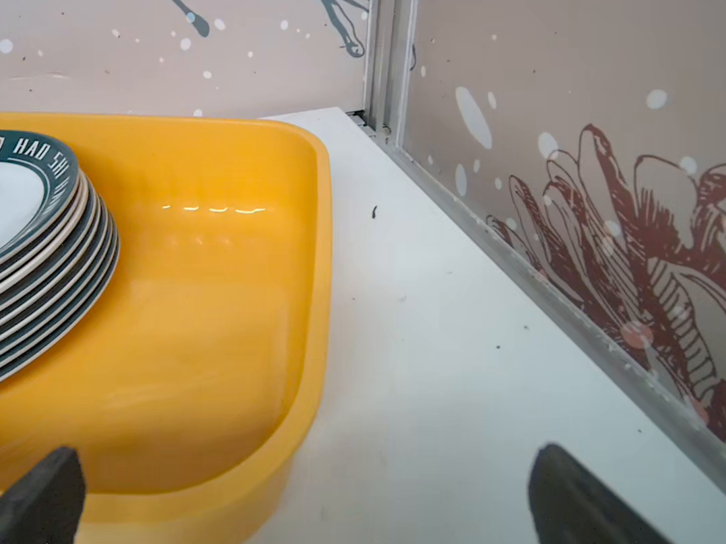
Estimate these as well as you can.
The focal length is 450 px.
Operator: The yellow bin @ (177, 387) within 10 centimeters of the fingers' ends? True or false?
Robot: False.
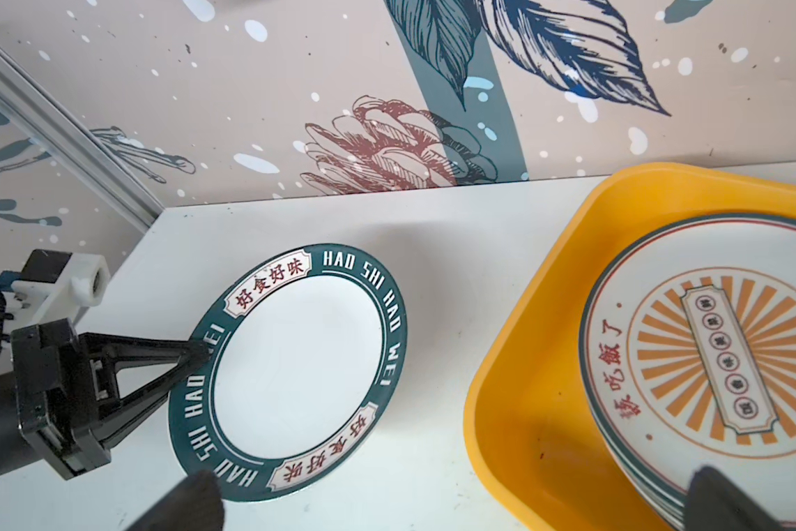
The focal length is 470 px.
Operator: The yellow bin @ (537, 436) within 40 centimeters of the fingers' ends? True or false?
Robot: True.
